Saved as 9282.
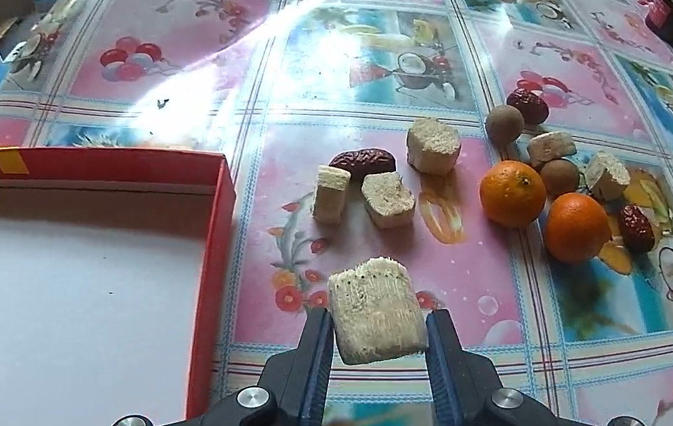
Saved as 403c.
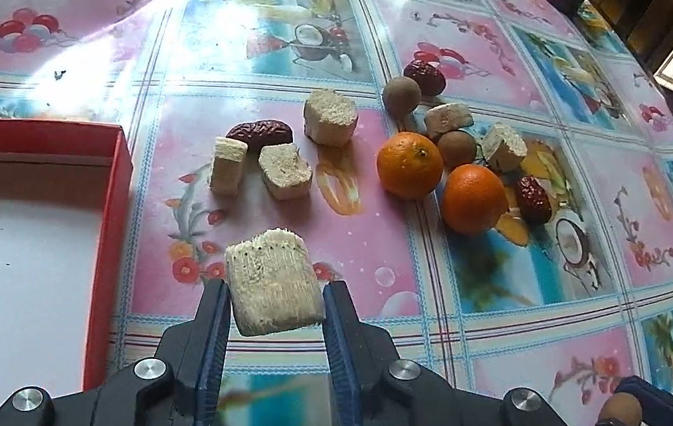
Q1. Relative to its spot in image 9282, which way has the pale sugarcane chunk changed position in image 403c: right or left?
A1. left

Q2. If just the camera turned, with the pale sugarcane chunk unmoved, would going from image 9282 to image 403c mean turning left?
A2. no

